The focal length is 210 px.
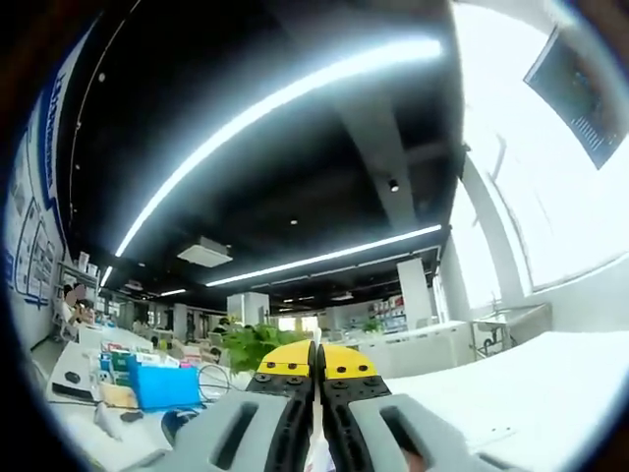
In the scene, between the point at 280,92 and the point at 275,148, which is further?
the point at 275,148

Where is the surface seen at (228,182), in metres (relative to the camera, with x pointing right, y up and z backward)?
(-1.266, 0.782, -2.396)

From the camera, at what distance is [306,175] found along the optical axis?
8.170ft

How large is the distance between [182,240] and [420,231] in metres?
4.596

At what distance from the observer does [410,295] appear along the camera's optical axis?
4.562 meters

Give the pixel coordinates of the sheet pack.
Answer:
(315, 454)

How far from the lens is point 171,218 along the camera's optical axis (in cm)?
275.9

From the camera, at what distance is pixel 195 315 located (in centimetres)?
435.1

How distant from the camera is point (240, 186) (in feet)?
8.194

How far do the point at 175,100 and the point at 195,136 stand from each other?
503 millimetres

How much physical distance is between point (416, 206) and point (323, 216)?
61.25 inches

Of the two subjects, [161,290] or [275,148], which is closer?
[275,148]

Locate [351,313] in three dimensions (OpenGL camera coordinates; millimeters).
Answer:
(586, -1672, -4766)

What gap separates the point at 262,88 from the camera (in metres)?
1.425

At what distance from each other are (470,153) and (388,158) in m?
1.015

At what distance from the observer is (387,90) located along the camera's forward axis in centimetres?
151.1

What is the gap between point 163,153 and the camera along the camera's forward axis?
1.741 m

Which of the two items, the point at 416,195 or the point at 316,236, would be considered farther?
the point at 316,236
